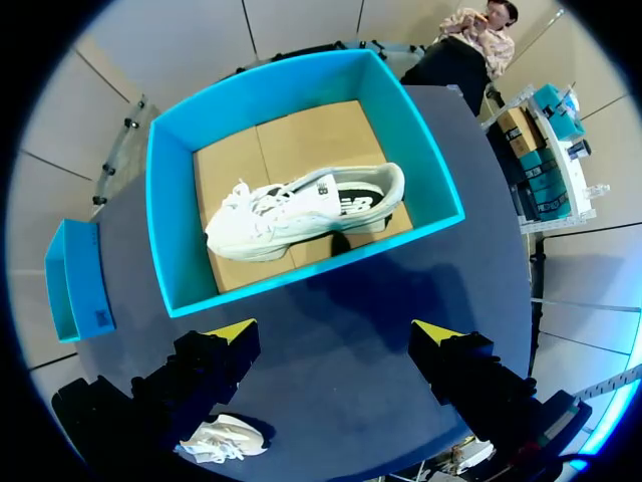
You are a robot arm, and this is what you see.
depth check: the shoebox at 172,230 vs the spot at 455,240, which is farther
Looks like the spot at 455,240.
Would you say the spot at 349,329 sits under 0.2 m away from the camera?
no
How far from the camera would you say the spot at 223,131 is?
It's roughly 0.312 m from the lens.
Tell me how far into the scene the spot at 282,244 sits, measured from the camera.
Around 0.269 m.
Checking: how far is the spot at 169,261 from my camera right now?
The depth is 0.208 m.
